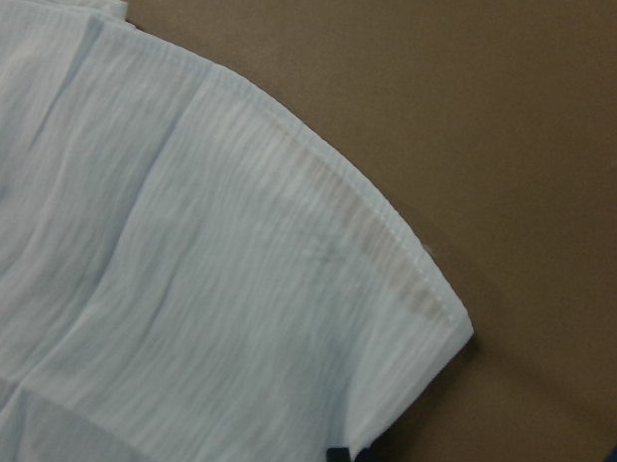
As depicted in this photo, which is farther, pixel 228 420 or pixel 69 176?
pixel 69 176

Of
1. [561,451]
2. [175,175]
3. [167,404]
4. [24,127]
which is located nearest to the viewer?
[561,451]

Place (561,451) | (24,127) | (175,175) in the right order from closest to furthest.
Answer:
(561,451) < (175,175) < (24,127)

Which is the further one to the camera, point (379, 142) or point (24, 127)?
point (24, 127)

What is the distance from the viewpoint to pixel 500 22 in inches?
7.35

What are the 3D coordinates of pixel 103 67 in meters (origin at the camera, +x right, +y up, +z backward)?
(-0.098, 0.078, -0.219)

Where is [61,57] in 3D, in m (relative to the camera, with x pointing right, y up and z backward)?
(-0.122, 0.085, -0.225)

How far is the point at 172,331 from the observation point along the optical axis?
0.593ft

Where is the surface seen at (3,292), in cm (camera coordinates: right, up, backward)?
(-13.0, -2.7, -19.7)

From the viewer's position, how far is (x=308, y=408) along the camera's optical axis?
6.34 inches

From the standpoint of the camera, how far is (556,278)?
160mm

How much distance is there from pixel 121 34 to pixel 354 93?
12.0 centimetres

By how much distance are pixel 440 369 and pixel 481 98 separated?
0.105 m

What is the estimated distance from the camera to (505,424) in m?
0.153

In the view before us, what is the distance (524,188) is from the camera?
170mm

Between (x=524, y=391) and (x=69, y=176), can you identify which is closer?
(x=524, y=391)

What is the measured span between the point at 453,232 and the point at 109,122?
159 mm

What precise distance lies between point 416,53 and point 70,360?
0.188 m

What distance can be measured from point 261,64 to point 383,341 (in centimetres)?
13.0

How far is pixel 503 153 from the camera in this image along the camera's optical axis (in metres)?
0.174

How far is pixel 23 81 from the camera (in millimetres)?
226

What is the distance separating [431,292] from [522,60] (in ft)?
0.331

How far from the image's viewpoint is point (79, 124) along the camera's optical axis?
21.3cm
